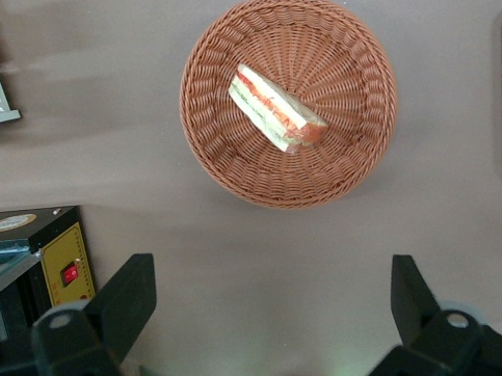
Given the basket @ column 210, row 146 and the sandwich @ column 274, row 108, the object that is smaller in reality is the sandwich.
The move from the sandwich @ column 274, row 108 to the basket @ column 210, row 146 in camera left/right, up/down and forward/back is 3.8 inches left, 2.0 inches down and 3.0 inches forward.
